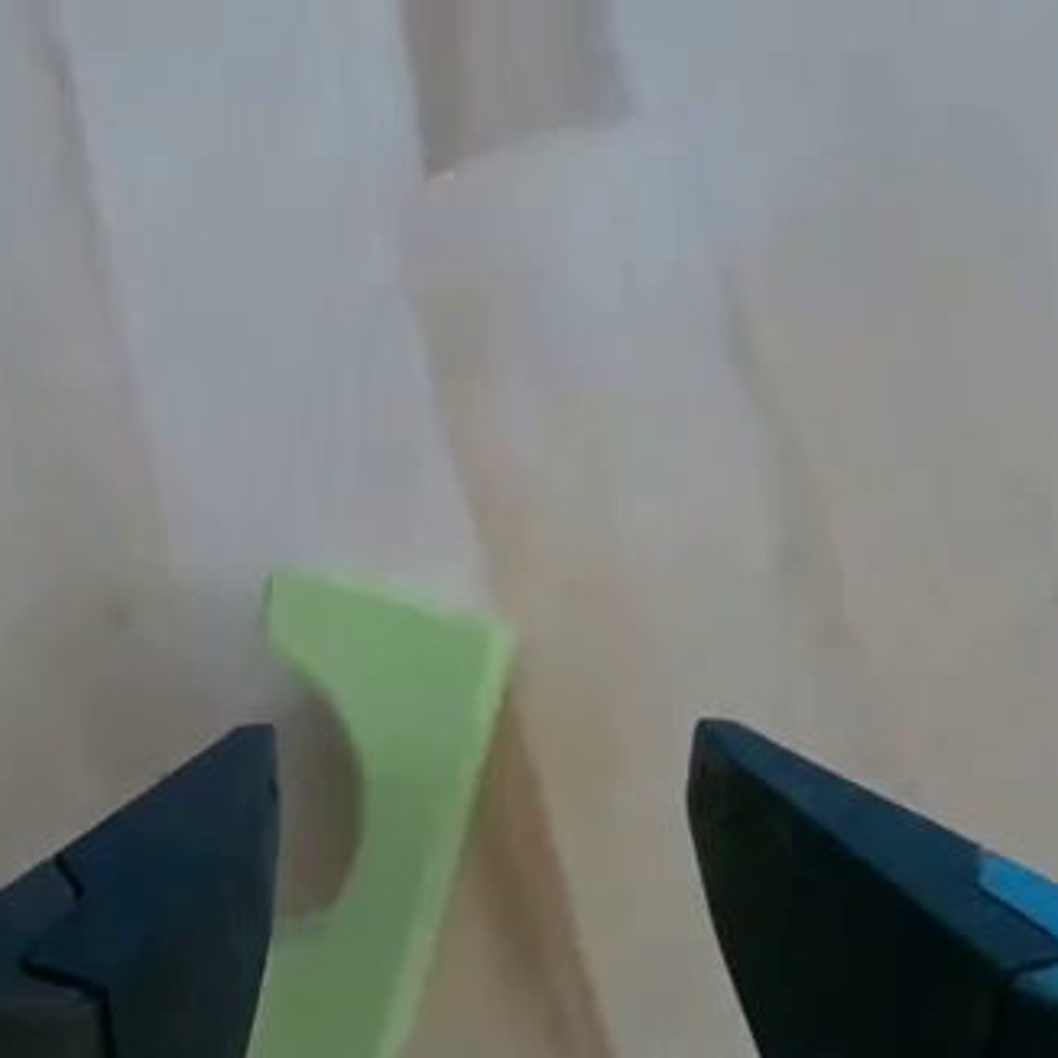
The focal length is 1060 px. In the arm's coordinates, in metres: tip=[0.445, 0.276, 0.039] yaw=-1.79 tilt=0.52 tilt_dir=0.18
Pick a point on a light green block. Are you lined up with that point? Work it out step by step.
Light green block: at (400, 660)
Spot straight below the gripper: (536, 750)
Gap right in the image ≈ -0.013 m
Gap up in the image ≈ 0.011 m
Image right, in the arm's axes = (cos(yaw), sin(yaw)) = (cos(-1.79), sin(-1.79)) = (-0.217, -0.976)
Image up, in the arm's axes = (-sin(yaw), cos(yaw)) = (0.976, -0.217)
Move = gap right · image right + gap up · image up = -0.013 · (-0.217, -0.976) + 0.011 · (0.976, -0.217) = (0.014, 0.010) m
New position = tip + move = (0.445, 0.276) + (0.014, 0.010) = (0.459, 0.286) m
Length of the move = √(0.014² + 0.010²) = 0.017 m
Lined up (within 0.02 m)? 0.017 < 0.02, so yes
